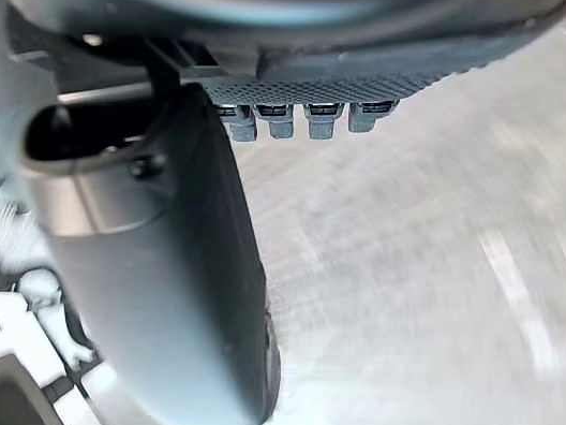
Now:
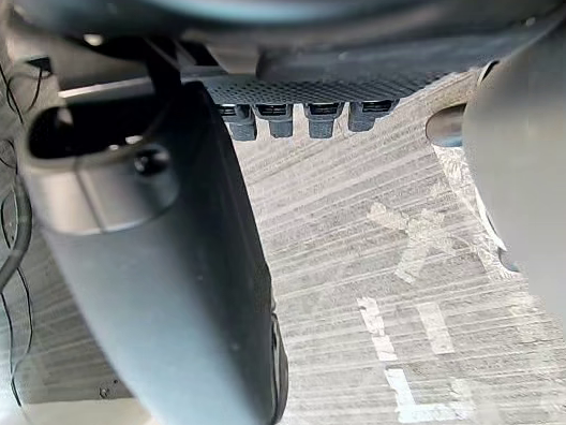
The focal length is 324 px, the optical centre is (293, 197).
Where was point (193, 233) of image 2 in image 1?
on the gripper
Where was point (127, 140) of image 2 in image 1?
on the gripper
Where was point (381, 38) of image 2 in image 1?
on the gripper
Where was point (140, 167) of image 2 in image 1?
on the gripper
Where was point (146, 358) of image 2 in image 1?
on the gripper
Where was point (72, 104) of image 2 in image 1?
on the gripper
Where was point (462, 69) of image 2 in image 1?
on the gripper
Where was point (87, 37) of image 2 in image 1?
on the gripper
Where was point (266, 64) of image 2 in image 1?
on the gripper
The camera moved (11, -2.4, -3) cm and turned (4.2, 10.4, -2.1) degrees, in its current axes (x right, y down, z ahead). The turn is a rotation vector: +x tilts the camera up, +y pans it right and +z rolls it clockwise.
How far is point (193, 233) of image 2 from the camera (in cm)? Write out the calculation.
In image 1: it moves with the camera, so can't triangulate
Depth by eye ≈ 5.2 cm
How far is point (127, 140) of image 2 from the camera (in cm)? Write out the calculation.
In image 1: it moves with the camera, so can't triangulate
Depth by eye ≈ 4.9 cm
